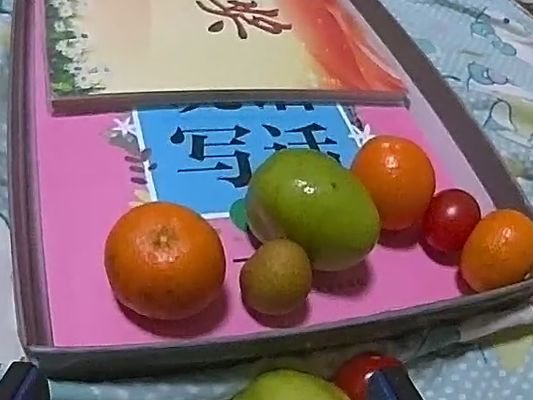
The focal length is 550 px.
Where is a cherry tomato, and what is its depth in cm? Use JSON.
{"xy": [451, 217], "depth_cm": 22.4}
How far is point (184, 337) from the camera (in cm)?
19.0
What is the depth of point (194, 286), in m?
0.17
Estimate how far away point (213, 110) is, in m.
0.27
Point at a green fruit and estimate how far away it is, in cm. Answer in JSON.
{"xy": [304, 196], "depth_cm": 19.4}
